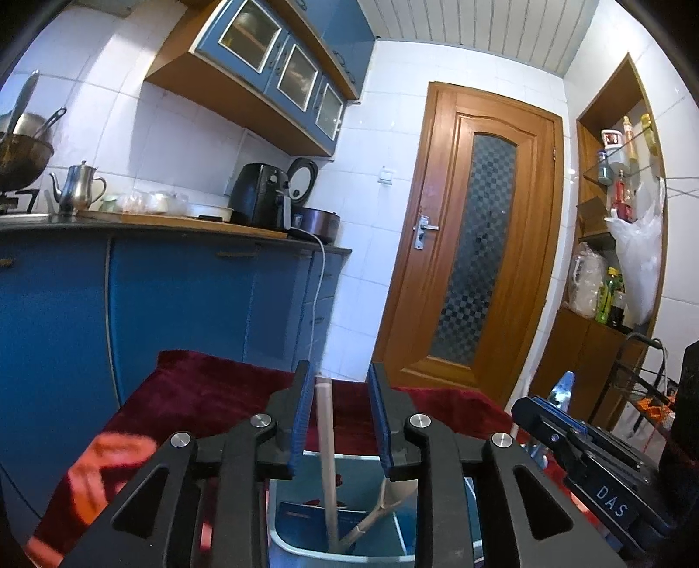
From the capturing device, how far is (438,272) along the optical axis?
1343 mm

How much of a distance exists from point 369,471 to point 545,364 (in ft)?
4.451

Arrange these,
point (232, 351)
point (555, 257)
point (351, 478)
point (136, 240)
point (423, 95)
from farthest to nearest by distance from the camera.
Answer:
1. point (423, 95)
2. point (555, 257)
3. point (232, 351)
4. point (136, 240)
5. point (351, 478)

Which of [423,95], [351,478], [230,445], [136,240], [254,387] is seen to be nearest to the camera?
[230,445]

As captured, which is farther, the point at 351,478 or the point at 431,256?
the point at 431,256

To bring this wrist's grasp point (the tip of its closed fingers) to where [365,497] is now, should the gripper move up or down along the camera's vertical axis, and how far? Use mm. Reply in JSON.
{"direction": "down", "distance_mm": 89}

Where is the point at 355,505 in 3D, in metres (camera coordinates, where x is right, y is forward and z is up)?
(0.007, 0.137, -0.135)

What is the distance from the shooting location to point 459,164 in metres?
1.229

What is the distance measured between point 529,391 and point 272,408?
148.9cm

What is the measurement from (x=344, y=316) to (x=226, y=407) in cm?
129.0

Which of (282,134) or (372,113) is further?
(372,113)

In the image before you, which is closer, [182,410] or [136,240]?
[182,410]

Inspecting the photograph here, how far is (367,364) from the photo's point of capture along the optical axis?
1558 millimetres

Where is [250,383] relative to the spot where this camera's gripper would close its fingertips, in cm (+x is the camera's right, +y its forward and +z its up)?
(-13.4, 22.8, -8.8)

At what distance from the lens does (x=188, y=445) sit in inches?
2.41

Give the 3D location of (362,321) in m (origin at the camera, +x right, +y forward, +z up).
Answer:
(0.108, 1.539, -0.132)

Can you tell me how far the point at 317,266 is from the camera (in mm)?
1222

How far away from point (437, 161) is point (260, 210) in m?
0.968

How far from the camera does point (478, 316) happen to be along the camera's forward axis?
4.295ft

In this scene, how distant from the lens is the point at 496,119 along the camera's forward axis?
1109 mm

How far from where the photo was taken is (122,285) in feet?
1.275

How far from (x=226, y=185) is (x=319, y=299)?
75.3cm

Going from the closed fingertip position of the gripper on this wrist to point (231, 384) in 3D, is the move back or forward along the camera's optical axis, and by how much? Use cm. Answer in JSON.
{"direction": "forward", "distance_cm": 20.9}

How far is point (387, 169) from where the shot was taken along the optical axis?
1.387 meters

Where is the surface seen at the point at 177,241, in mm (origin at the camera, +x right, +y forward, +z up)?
(-362, 496, 124)

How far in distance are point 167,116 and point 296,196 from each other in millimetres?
854

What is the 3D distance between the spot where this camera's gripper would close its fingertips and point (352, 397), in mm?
279
